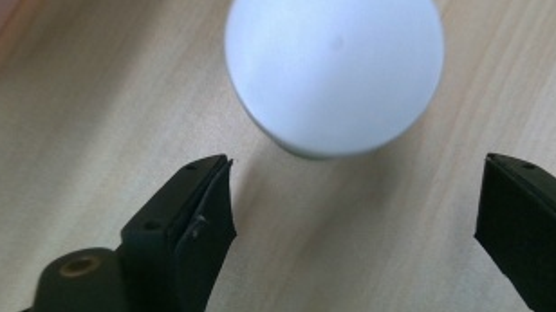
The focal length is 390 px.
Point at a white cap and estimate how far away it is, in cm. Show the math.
Position in the image: (334, 40)
Endpoints: (226, 48), (444, 48)
Size in pixels = 444 - 226 = 218 px
Physical size ~ 4.1 cm
Depth = focal length * physical size / size in pixels = 390 * 4.1 / 218 = 7.3 cm
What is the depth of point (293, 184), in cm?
12.8
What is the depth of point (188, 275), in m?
0.071
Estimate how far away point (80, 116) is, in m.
0.122
